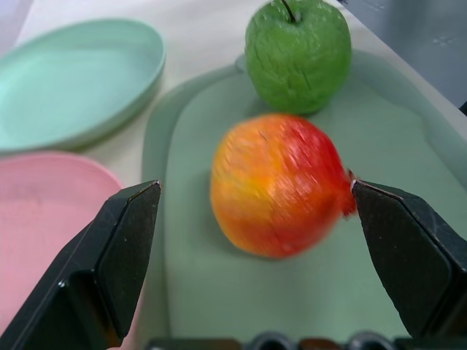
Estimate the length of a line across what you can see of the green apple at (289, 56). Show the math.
True span ≈ 6.6 cm
Edge pixels: (246, 56), (350, 56)
Apparent span = 350 - 246 = 104 px
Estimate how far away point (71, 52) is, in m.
0.320
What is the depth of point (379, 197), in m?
0.087
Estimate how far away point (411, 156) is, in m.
0.174
